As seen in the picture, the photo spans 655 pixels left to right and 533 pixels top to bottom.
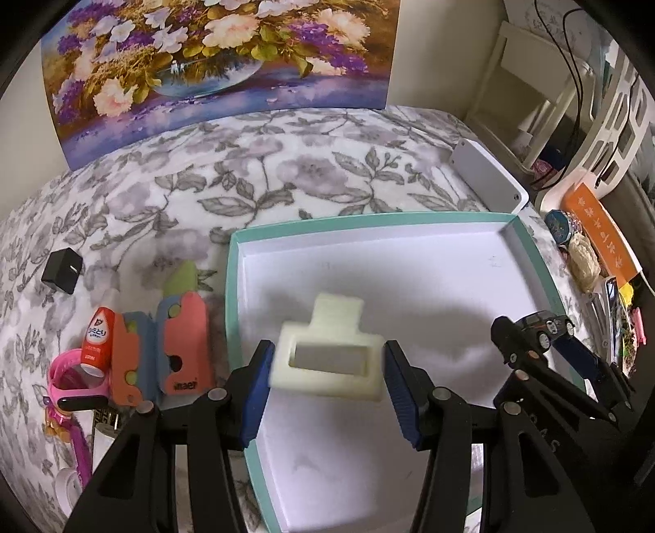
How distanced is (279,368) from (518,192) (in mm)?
297

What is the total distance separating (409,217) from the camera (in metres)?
0.20

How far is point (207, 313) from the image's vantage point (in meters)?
0.16

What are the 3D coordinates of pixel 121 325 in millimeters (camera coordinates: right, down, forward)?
(-151, 32, 138)

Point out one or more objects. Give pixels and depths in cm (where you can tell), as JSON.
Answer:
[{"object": "orange-and-blue foam toy", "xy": [180, 349], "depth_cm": 14.0}, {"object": "car", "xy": [545, 326]}, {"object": "black cube", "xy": [62, 271]}, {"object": "teal-rimmed box lid", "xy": [233, 287], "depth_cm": 15.7}, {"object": "white box", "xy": [487, 181], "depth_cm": 24.6}, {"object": "small red bottle", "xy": [96, 340]}]

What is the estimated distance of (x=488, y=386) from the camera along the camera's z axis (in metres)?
0.16

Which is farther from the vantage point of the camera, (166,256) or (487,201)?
(487,201)

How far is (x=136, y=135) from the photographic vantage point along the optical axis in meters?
0.27

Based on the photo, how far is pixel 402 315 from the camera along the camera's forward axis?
183 mm

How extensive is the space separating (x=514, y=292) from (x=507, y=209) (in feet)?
0.34

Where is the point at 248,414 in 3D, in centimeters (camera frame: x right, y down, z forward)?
(-2.5, 4.2, 7.0)

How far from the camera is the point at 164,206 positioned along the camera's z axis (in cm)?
21.5

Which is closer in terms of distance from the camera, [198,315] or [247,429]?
[247,429]

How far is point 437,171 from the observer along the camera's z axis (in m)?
0.28

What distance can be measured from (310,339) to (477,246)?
208 mm

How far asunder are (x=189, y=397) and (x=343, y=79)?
43.2 centimetres

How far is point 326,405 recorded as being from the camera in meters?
0.15

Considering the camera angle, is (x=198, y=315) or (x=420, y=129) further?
(x=420, y=129)
